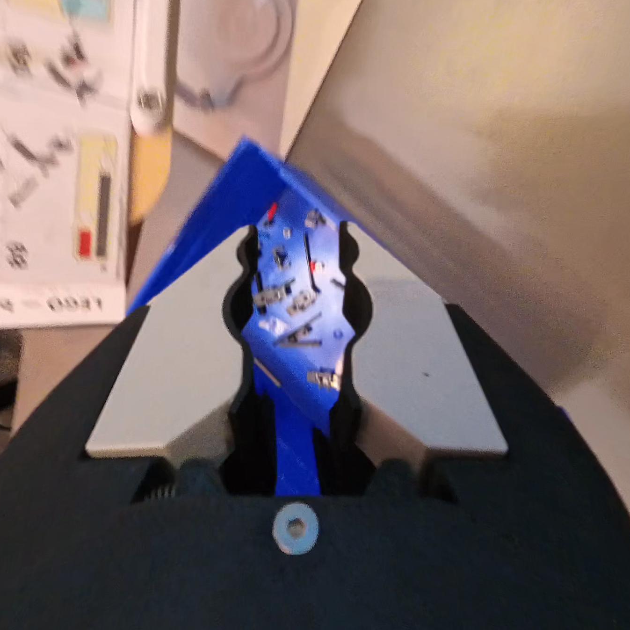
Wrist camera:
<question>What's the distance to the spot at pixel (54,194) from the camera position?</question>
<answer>around 18.2 centimeters</answer>
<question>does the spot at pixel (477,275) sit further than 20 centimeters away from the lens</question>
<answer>yes</answer>
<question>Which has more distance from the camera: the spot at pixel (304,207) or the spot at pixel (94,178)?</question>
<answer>the spot at pixel (304,207)</answer>
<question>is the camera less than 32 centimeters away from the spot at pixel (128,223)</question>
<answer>yes</answer>
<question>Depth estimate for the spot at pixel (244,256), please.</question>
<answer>around 11.4 centimeters</answer>
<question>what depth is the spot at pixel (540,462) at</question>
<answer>around 6.5 centimeters</answer>
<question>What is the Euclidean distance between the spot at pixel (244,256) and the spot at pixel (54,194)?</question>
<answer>around 13.9 centimeters</answer>
